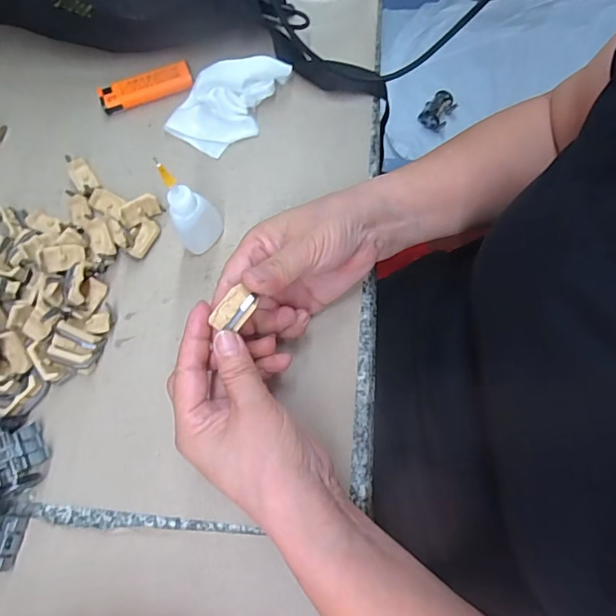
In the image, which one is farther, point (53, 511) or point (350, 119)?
point (350, 119)

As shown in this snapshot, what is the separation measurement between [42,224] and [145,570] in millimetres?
266

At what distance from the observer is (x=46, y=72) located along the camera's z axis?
0.409 m

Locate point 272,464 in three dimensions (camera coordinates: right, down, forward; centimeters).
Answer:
(-1.8, 7.8, 23.1)

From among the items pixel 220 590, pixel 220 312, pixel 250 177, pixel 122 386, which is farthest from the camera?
pixel 250 177

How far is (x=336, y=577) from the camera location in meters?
0.229

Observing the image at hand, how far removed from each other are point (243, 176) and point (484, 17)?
1.907 ft

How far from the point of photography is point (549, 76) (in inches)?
28.02

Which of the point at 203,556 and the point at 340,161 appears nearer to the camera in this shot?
the point at 203,556

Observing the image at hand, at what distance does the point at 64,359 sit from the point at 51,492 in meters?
0.090

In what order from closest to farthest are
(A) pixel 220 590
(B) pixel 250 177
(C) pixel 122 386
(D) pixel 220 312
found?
1. (D) pixel 220 312
2. (A) pixel 220 590
3. (C) pixel 122 386
4. (B) pixel 250 177

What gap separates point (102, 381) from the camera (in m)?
0.335

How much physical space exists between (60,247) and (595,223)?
1.101ft

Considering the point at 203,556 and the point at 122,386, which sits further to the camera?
the point at 122,386

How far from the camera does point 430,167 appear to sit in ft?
1.117

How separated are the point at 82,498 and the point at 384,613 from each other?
21.1cm

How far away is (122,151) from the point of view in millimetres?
393

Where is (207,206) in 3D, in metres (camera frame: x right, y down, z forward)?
(-0.072, -0.072, 0.328)

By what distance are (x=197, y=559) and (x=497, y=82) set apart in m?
0.758

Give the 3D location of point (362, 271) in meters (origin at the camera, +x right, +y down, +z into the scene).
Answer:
(0.038, -0.025, 0.324)

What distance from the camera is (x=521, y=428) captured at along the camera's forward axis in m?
0.251

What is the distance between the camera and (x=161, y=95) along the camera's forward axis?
39.8 cm

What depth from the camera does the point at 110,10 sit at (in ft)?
1.187
